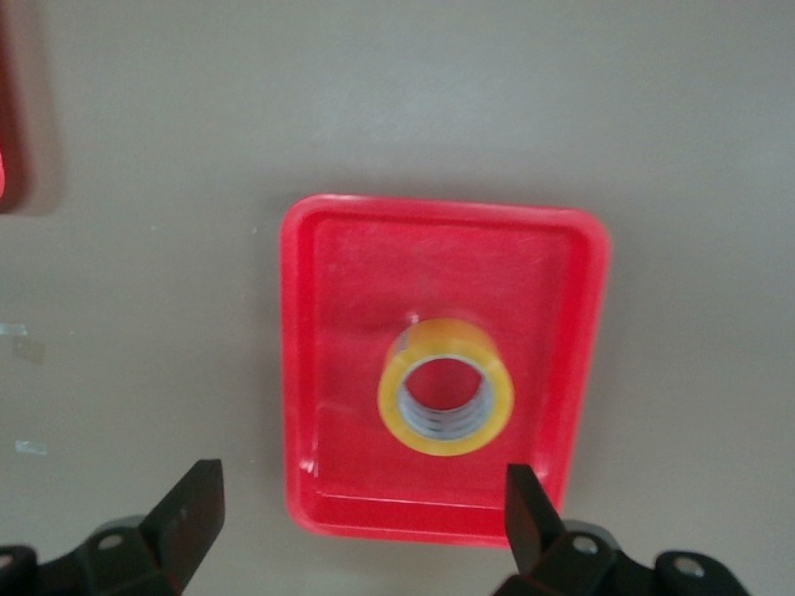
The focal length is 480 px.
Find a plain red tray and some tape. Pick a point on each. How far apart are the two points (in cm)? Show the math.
Plain red tray: at (370, 263), depth: about 42.1 cm
Tape: at (456, 431), depth: about 42.4 cm
Gap across the image: about 16.6 cm
Depth gap = 42.4 - 42.1 = 0.3 cm
Total distance = sqrt(gap across the image^2 + depth gap^2) = sqrt(16.6^2 + 0.3^2) = 16.6 cm
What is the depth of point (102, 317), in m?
0.448
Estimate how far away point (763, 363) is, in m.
0.434
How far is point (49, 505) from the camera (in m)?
0.515
